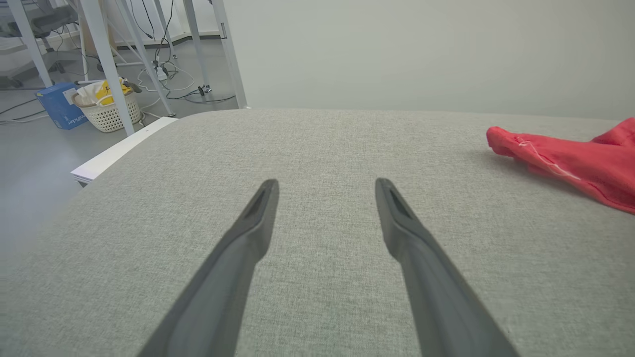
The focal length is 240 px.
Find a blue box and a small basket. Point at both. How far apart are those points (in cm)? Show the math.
Blue box: at (53, 97), depth ≈ 110.3 cm
Small basket: at (102, 114), depth ≈ 109.7 cm
Difference in the image plane ≈ 28.2 cm
Depth difference = 110.3 - 109.7 = 0.6 cm
Straight-line distance = sqrt(difference in the image plane^2 + depth difference^2) = sqrt(28.2^2 + 0.6^2) = 28.2 cm
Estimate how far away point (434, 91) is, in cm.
57.2
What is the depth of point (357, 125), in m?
0.335
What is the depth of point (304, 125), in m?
0.342
